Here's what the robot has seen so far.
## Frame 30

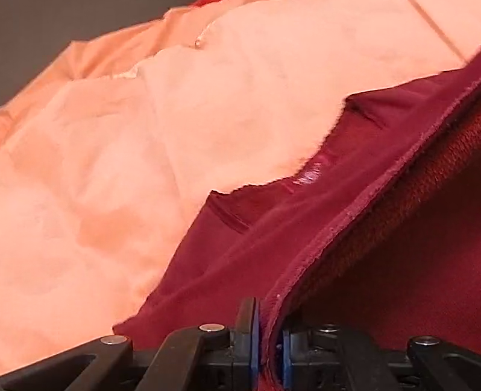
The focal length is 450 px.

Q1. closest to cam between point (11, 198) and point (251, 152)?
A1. point (251, 152)

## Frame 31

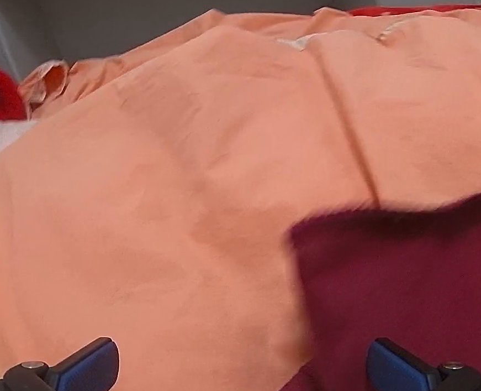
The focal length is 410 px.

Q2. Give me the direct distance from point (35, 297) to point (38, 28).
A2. 172.4 cm

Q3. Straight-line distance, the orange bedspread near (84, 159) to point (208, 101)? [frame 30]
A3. 15.2 cm

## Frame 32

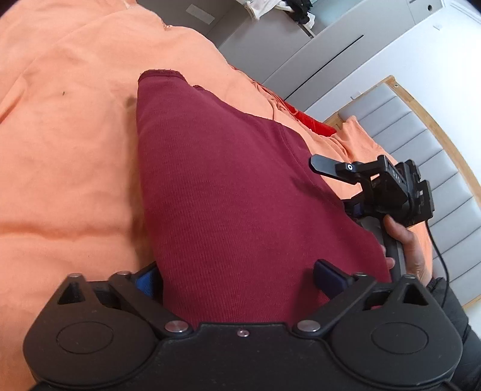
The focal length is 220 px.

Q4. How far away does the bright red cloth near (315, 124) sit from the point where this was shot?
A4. 124.0 cm

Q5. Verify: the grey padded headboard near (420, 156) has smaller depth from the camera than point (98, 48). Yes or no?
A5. no

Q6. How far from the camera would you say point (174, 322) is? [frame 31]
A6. 21.1 cm

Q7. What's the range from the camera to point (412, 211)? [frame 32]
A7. 21.0 cm

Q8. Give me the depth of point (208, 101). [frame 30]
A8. 48.2 cm

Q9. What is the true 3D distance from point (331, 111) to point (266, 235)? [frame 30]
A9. 15.5 cm

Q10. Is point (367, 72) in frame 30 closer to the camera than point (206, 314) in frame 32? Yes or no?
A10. no

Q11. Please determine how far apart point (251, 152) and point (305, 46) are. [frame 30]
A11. 17.2 cm

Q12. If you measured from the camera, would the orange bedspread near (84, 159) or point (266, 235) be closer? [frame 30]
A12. point (266, 235)

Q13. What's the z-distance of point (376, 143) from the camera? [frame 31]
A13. 27.8 cm

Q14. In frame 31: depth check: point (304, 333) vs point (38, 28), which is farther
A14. point (38, 28)

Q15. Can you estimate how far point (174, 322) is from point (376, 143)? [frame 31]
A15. 18.1 cm

